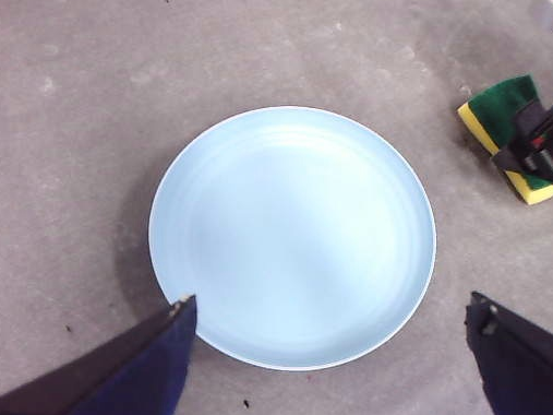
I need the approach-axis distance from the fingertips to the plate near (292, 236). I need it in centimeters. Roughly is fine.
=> roughly 23 cm
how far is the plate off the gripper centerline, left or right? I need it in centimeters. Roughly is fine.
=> left: 3 cm
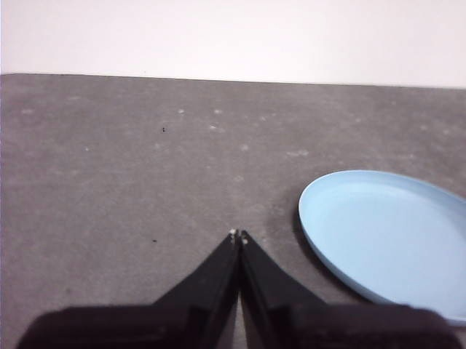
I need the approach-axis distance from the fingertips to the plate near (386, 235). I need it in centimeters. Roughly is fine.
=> roughly 18 cm
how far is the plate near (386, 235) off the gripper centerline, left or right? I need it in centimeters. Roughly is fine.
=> right: 15 cm
